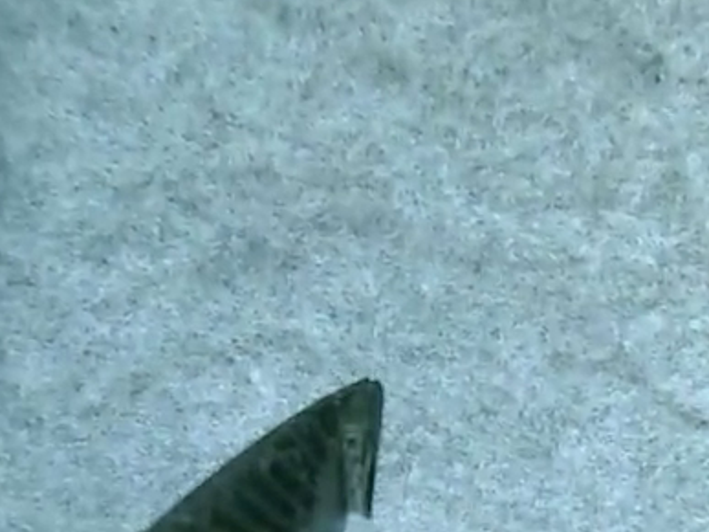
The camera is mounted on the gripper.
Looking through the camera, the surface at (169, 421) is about 0.202 m away.
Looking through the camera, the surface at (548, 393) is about 0.199 m away.
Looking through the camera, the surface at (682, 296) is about 0.194 m away.
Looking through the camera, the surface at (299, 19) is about 0.184 m away.
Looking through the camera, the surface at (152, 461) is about 0.204 m away.
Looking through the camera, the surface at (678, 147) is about 0.188 m away.
